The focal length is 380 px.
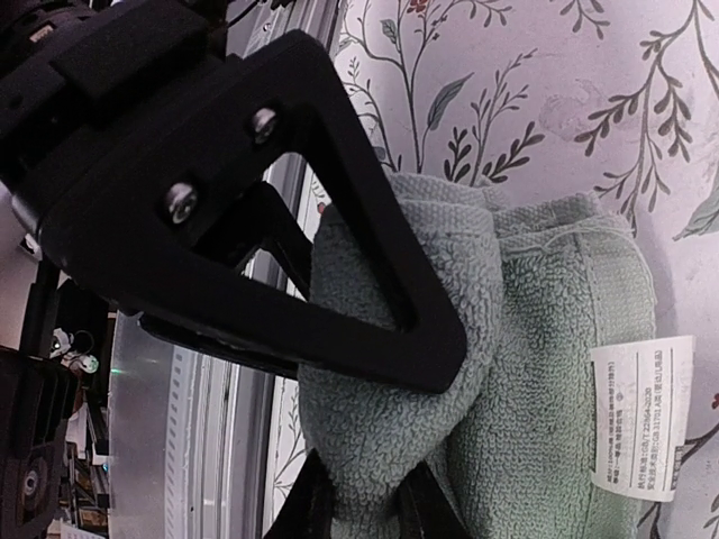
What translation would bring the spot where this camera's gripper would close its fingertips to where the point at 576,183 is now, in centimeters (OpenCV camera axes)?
(6.0, -7.6, 0.3)

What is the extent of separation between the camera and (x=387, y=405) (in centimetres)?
7.9

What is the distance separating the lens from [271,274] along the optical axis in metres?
0.21

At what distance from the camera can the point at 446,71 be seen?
142 mm

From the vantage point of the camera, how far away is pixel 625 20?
87mm

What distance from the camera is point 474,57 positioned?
0.434ft

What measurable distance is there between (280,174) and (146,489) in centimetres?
35.9

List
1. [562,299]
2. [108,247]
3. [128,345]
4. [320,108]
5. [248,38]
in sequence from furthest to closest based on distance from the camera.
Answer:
[128,345], [248,38], [562,299], [320,108], [108,247]

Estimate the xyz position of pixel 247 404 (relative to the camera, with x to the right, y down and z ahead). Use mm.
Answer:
(-67, 81, 209)

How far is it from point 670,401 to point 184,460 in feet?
0.97

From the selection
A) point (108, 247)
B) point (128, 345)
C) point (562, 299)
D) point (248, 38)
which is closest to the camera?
point (108, 247)

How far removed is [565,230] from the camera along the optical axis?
95 mm

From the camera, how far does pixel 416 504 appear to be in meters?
0.07

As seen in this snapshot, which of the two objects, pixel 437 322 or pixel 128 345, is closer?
pixel 437 322

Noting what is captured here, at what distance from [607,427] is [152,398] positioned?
0.39 meters

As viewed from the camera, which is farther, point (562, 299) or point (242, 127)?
point (562, 299)

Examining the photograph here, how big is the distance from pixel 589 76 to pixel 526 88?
0.076ft

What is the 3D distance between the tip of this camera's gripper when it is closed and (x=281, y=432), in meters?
0.09

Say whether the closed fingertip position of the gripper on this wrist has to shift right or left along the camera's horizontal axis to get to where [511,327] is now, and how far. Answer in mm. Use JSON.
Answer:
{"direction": "right", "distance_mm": 39}

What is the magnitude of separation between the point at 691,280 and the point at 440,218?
0.214 ft

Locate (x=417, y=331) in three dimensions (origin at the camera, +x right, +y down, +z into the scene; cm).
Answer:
(1.1, 1.3, 7.6)

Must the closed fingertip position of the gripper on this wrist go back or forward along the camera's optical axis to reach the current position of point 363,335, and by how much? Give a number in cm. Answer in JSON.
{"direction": "back", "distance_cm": 2.3}

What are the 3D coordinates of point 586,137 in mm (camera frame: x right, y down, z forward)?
(67, -38, 95)

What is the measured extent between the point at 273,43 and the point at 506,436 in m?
0.10

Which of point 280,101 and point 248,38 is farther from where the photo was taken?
point 248,38

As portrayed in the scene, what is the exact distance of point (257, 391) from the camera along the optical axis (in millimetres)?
212

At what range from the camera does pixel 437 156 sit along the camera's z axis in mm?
137
